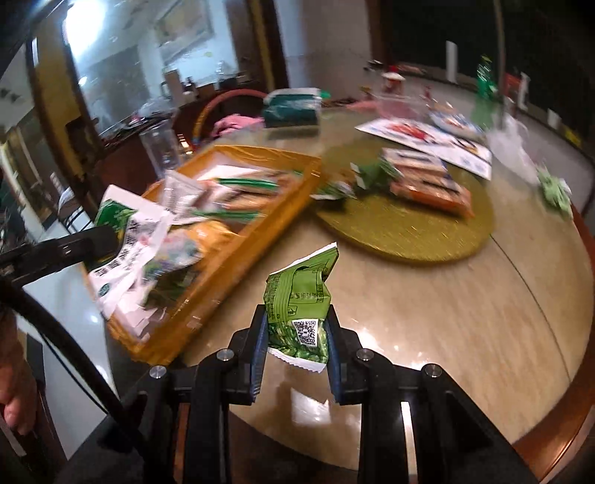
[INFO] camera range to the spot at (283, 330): 101 millimetres.
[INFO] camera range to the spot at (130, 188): 1010 millimetres.
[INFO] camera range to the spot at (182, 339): 173 millimetres.
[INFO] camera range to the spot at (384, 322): 205 millimetres.
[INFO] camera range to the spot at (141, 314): 199 millimetres.
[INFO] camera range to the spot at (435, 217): 260 millimetres.
